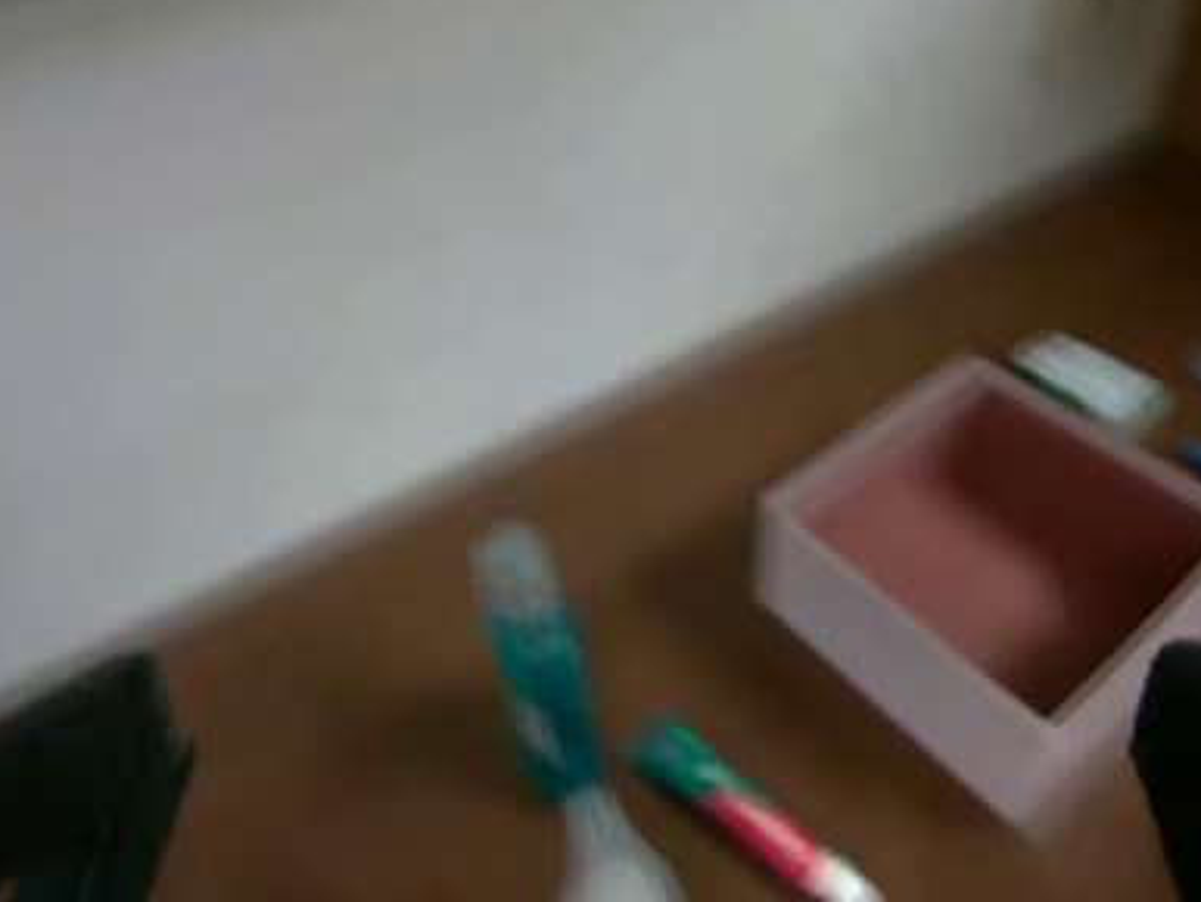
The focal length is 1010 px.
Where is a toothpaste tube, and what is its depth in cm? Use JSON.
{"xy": [676, 760], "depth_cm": 54.4}
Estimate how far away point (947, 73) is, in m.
0.838
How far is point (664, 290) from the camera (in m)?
0.772
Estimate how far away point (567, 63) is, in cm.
62.0
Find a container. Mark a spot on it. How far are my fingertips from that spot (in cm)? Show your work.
Where the fingertips would meet: at (658, 701), depth ~ 9.5 cm
Container: at (994, 555), depth ~ 65.5 cm
Ahead = object depth - fingertip depth = 65.5 - 9.5 = 56.0 cm
Right of the fingertips ~ 21.2 cm
Down from the fingertips ~ 10.3 cm
Distance = sqrt(ahead**2 + right**2 + down**2) = sqrt(56.0**2 + 21.2**2 + 10.3**2) = 60.8 cm
